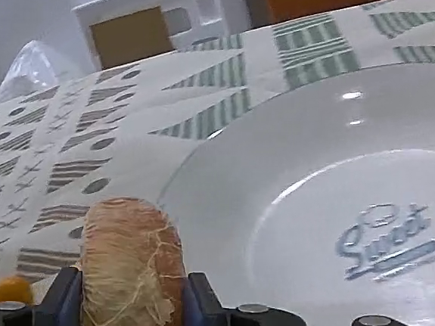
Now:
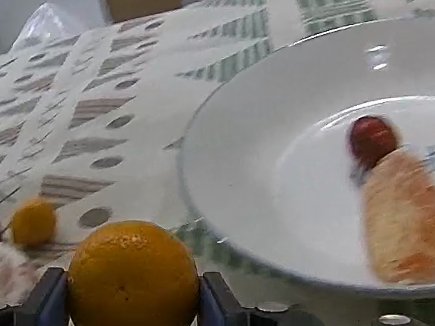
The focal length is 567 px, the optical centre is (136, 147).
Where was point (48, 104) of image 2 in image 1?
[25, 166]
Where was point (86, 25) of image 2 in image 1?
[71, 65]
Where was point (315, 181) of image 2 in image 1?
[293, 251]
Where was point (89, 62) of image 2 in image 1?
[67, 117]
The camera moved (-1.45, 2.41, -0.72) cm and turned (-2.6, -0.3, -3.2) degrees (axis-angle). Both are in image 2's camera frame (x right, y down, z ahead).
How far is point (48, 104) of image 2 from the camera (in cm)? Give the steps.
Same point in image 1: (25, 166)
Lens distortion: small
With the camera's turn undone = (25, 166) rotated by (2.6, 0.3, 3.2) degrees = (28, 134)
Disparity in y = 134 − 104 = 30 px
Pixels from centre = 134 − 147 = -13 px
Depth = (focal length × move down − pixels from centre × move ahead) ÷ disparity = (567 × 2.41 − (-13) × (-0.72)) ÷ 30 = (1366.47 − 9.36) ÷ 30 = 1357.11 ÷ 30 = 45.2 cm
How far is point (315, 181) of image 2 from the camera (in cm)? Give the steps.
Same point in image 1: (293, 251)
Lens distortion: too large to triangulate
Depth by eye ≈ 26.4 cm
